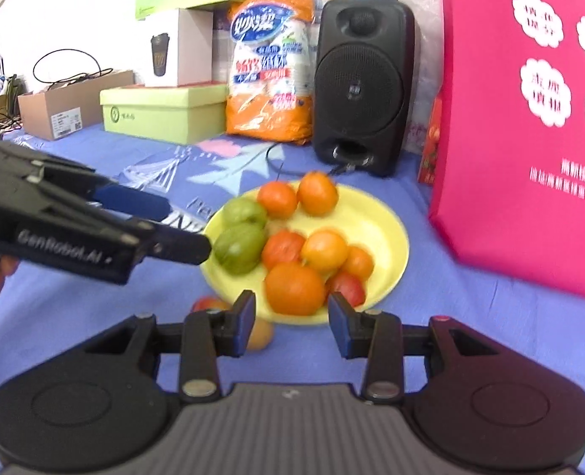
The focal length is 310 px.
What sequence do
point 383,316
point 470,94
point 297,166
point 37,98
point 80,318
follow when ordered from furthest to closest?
point 37,98 → point 297,166 → point 470,94 → point 80,318 → point 383,316

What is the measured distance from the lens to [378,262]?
0.880ft

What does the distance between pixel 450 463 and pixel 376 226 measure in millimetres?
277

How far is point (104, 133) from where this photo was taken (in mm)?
548

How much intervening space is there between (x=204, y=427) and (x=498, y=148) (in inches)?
11.59

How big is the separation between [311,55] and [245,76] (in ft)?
0.36

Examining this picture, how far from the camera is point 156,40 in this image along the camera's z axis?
0.45m

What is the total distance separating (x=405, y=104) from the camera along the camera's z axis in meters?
0.34

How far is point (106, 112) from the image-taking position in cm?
53.8

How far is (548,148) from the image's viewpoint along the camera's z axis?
21.6 centimetres

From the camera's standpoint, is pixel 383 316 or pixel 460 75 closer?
pixel 383 316

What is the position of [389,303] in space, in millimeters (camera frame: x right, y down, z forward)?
(75, 52, 233)

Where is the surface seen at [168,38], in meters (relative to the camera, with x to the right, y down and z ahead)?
(-0.220, -0.349, 0.440)

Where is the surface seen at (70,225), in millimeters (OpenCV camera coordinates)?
(-88, -4, 102)

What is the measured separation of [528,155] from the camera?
0.22 metres

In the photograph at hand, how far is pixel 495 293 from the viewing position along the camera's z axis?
237 millimetres

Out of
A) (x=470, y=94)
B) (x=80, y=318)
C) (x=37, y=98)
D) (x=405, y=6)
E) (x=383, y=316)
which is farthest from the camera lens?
(x=37, y=98)

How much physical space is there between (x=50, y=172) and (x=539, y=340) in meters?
0.38

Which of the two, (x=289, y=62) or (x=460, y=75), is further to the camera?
(x=289, y=62)

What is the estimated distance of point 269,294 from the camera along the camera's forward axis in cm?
21.5

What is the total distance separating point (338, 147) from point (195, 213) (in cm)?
20.9

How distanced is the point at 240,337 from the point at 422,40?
1.563 ft

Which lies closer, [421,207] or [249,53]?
[421,207]
